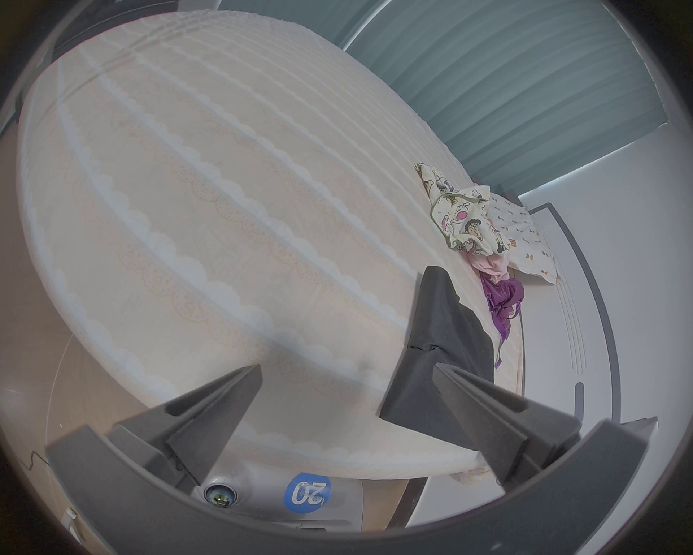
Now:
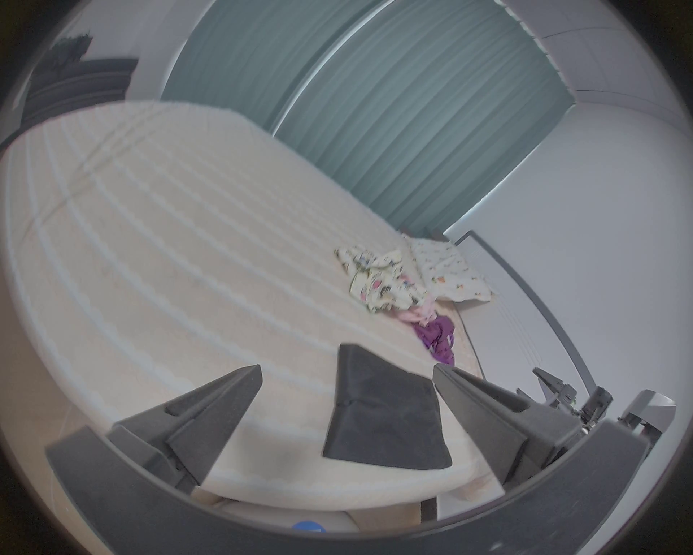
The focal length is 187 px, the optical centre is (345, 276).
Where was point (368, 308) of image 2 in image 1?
[448, 239]
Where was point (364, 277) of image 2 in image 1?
[447, 204]
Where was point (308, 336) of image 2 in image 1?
[385, 245]
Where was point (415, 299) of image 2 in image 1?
[500, 247]
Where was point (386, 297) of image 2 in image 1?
[472, 232]
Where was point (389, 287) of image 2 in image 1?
[478, 222]
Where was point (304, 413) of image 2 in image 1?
[367, 350]
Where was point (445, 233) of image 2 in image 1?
[520, 197]
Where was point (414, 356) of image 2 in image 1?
[481, 314]
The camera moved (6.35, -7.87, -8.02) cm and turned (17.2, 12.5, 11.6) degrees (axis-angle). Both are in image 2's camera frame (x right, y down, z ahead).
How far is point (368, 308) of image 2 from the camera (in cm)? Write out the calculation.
Match in image 1: (448, 239)
Lens distortion: too large to triangulate
Depth ≈ 50.5 cm
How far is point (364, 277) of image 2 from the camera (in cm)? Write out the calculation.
Match in image 1: (447, 204)
Lens distortion: too large to triangulate
Depth ≈ 53.8 cm
